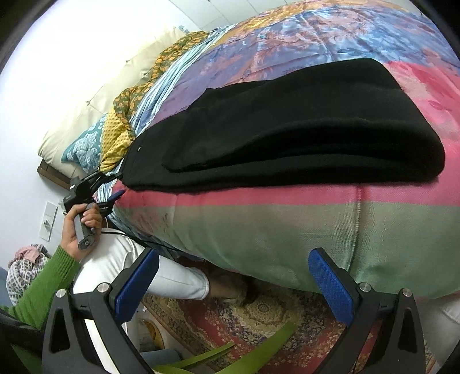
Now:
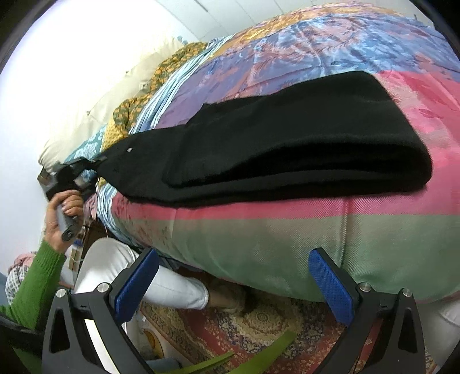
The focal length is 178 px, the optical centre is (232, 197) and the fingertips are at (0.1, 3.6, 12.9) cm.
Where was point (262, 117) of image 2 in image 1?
[268, 100]
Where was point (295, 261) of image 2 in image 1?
[301, 251]
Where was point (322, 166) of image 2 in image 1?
[330, 151]
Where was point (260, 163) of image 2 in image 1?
[265, 146]
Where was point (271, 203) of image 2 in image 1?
[276, 188]
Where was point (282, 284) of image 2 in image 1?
[286, 276]
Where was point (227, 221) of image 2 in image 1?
[230, 208]
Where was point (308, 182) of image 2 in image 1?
[314, 168]
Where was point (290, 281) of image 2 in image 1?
[295, 272]
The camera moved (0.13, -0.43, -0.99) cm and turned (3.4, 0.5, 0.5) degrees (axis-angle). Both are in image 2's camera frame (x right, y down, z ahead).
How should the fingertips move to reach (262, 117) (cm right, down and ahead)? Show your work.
In image 1: (268, 100)
Lens distortion: too large to triangulate
Depth: about 21.2 cm
Right of the camera: about 3.9 cm
Down from the camera: about -10.4 cm
Offset = (right, down, depth) - fingertips = (3.9, -10.4, 21.2) - (0.1, 3.6, 12.9) = (3.8, -14.0, 8.3) cm
Would the fingertips close on that exact spot? no
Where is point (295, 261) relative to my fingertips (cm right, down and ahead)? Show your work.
In image 1: (301, 251)
Lens distortion: small
Without the rotation = (301, 251) rotated by (-3.4, -0.5, -0.5) degrees = (301, 262)
Parallax in x = 301 - 295 = 6 px, too small to triangulate
Depth: about 13.5 cm
Right of the camera: about 5.2 cm
Down from the camera: about 5.4 cm
Offset = (right, down, depth) - fingertips = (5.2, 5.4, 13.5) - (0.1, 3.6, 12.9) = (5.1, 1.8, 0.6) cm
Would the fingertips close on that exact spot? no
